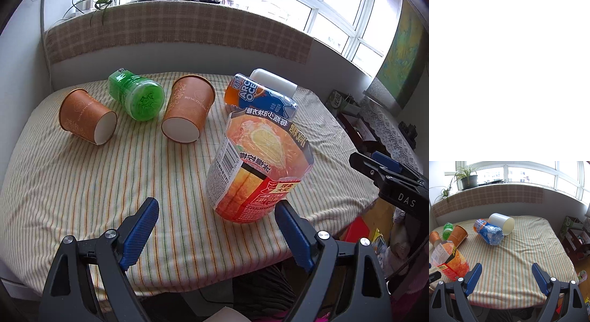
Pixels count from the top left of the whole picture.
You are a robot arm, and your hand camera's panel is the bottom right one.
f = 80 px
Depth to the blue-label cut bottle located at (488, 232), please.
0.225 metres
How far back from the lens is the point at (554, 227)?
0.620 metres
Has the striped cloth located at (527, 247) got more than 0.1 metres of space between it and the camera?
yes
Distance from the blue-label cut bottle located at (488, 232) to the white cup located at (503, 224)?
0.062 metres
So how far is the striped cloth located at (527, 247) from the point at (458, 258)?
0.211 metres
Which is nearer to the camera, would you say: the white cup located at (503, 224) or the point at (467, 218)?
the white cup located at (503, 224)
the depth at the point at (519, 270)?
0.199 metres
